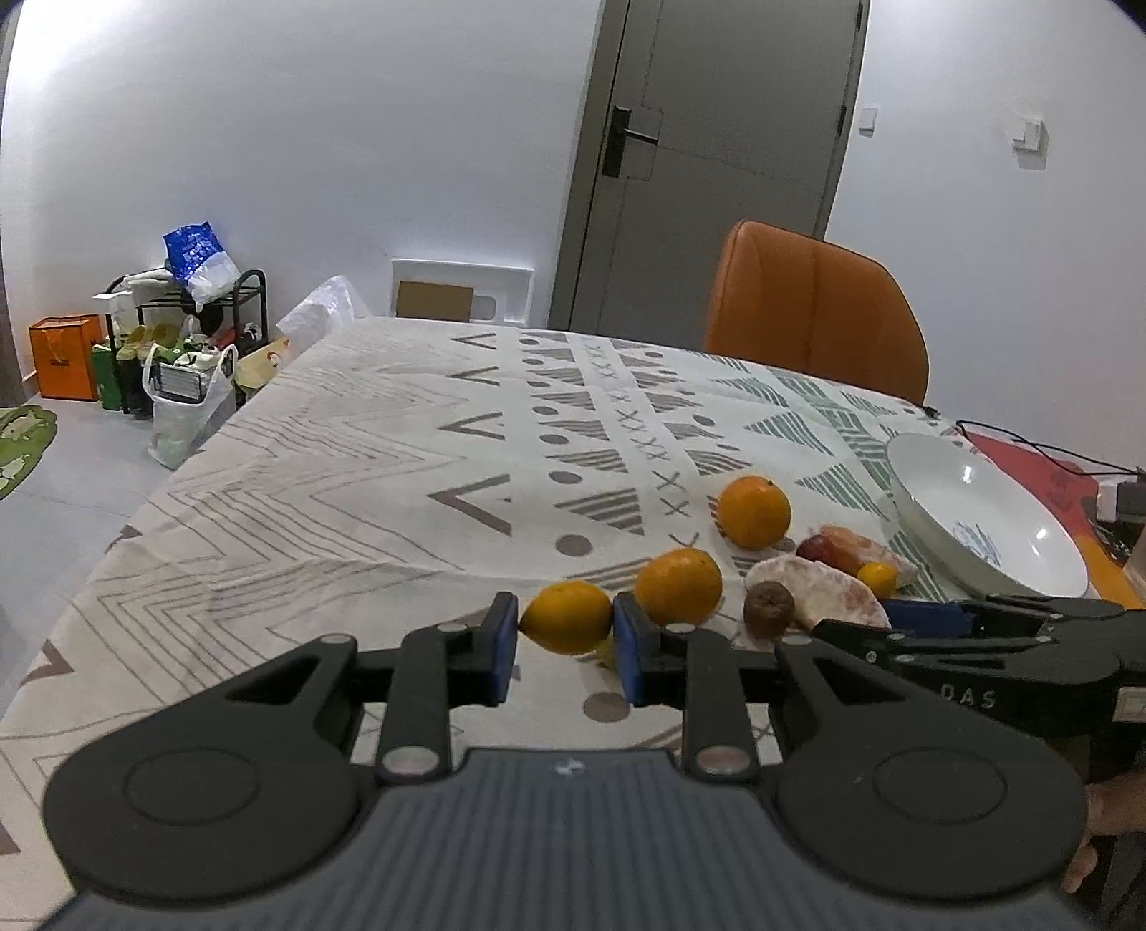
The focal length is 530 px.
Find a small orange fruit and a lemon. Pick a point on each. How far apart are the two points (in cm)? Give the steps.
Small orange fruit: pixel (753, 512), depth: about 27.5 cm
Lemon: pixel (566, 619), depth: about 14.1 cm
Difference across the image: about 10.2 cm
Depth difference = 27.5 - 14.1 = 13.4 cm
Distance = sqrt(difference across the image^2 + depth difference^2) = sqrt(10.2^2 + 13.4^2) = 16.8 cm
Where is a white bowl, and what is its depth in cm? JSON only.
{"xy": [996, 538], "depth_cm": 33.4}
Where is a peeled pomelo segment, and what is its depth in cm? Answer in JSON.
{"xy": [821, 589], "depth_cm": 24.2}
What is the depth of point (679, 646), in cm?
10.3
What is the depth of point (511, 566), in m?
0.246
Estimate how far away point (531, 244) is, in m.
1.579
